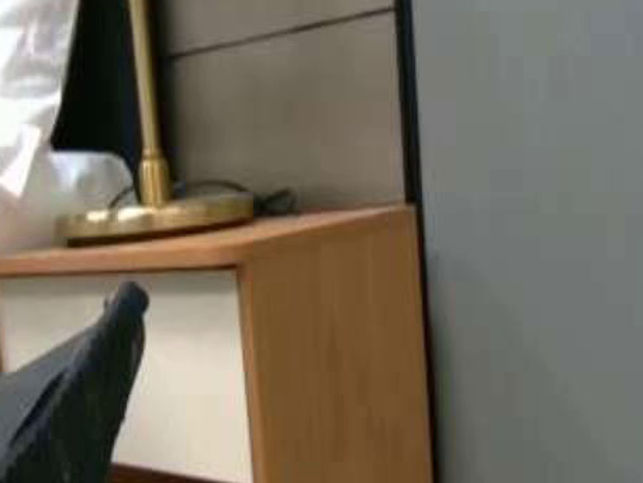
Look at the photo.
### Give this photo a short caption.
Brass stand on a wooden cabinet

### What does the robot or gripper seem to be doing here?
Possibly approaching a piece of furniture

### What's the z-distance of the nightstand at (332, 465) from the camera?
65.5 cm

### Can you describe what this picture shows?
A dark gripper tip points toward a wooden cabinet with a pale front, which has a brass-coloured stand and a shiny whitish plastic-like item on top, next to a plain grey surface.

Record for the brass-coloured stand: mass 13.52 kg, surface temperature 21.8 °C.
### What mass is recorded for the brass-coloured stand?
Its recorded mass is 13.52 kg.

